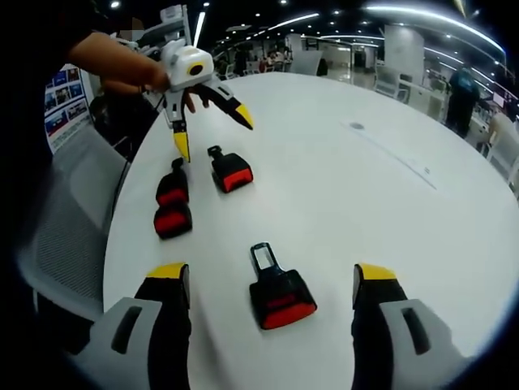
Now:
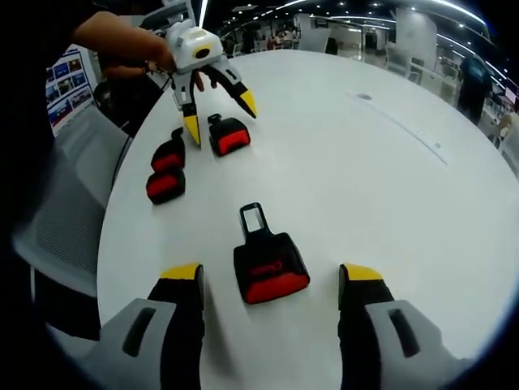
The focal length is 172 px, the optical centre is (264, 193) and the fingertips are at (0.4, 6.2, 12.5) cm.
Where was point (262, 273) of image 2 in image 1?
[276, 305]
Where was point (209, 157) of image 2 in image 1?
[213, 192]
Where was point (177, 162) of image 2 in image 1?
[181, 196]
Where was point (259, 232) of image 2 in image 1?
[269, 270]
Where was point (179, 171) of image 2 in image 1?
[184, 206]
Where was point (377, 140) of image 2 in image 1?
[370, 174]
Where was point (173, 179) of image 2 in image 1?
[181, 216]
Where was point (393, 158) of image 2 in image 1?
[385, 191]
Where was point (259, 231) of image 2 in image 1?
[270, 269]
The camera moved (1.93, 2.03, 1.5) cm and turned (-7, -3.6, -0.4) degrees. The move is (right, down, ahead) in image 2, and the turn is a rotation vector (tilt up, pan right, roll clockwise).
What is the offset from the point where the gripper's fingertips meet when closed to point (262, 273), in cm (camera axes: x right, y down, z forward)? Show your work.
In image 1: (276, 305)
Lens distortion: too large to triangulate
Depth ~ 10.2 cm
Right of the camera ~ -0.1 cm
Down from the camera ~ 5.1 cm
Offset = (right, down, depth) - fingertips = (-0.1, 5.1, 10.2) - (0.4, 6.2, 12.5) = (-0.5, -1.1, -2.3) cm
Between the fingers? maybe
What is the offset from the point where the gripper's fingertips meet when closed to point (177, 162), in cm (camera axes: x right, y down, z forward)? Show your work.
In image 1: (181, 196)
Lens distortion: too large to triangulate
Depth ~ 21.9 cm
Right of the camera ~ -12.3 cm
Down from the camera ~ -4.4 cm
Offset = (right, down, depth) - fingertips = (-12.3, -4.4, 21.9) - (0.4, 6.2, 12.5) = (-12.7, -10.6, 9.4) cm
Between the fingers? no
